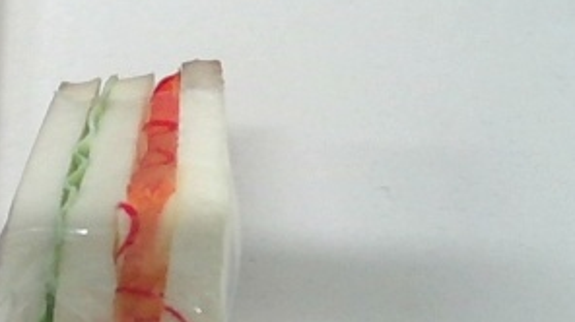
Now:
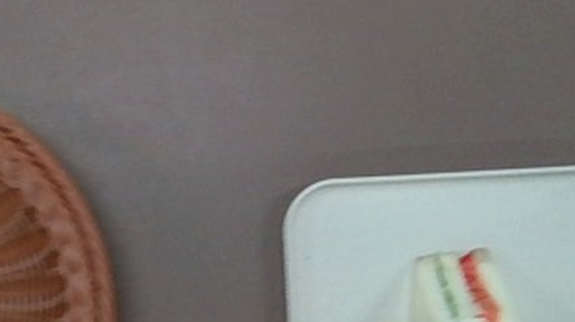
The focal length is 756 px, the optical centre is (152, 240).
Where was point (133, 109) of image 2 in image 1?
out of view
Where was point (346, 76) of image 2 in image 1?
out of view
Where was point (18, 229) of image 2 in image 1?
out of view
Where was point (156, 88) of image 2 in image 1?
out of view
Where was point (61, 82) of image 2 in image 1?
out of view
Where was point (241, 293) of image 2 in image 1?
out of view
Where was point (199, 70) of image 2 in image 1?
out of view
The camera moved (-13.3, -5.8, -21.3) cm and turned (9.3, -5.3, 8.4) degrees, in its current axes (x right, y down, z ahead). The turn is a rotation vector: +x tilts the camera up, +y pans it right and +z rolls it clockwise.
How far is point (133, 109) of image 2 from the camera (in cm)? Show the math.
In image 1: out of view, so can't triangulate
Depth ≈ 50.9 cm
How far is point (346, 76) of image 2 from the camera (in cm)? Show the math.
In image 1: out of view, so can't triangulate
Depth ≈ 50.5 cm
